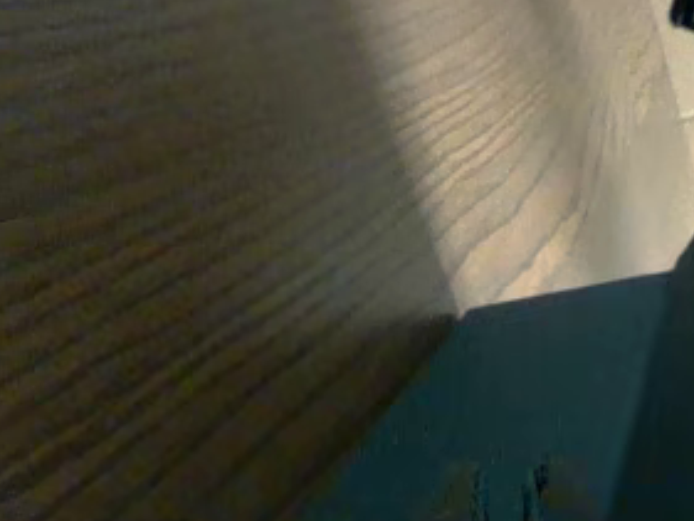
What depth does the camera see point (18, 282) at in m? -> 0.161
What depth does the camera see point (208, 208) at in m? -> 0.205
What depth does the camera see point (80, 183) at in m? -> 0.176
What depth does the camera see point (285, 495) at in m? -> 0.209
What depth does the camera see point (329, 349) at in m? -> 0.236
What depth does the camera see point (80, 75) at in m? -> 0.181
Point (673, 154) is how far from the camera in m? -> 0.825
